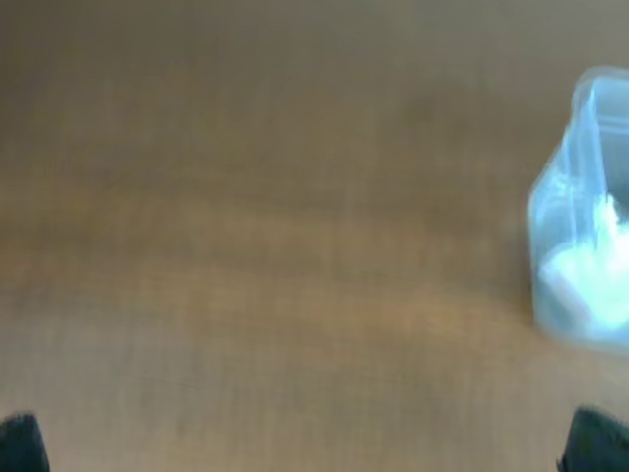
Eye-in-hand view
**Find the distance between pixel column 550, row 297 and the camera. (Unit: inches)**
about 12.1 inches

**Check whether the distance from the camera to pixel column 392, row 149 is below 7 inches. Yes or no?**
no

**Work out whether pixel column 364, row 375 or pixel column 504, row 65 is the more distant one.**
pixel column 504, row 65

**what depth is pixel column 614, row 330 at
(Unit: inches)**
about 11.9 inches

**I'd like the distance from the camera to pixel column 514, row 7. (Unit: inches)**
about 19.0 inches

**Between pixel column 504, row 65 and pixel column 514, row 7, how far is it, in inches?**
about 3.0 inches

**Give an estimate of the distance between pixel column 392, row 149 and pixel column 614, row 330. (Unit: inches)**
about 7.4 inches

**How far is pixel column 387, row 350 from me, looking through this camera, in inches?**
about 12.5 inches

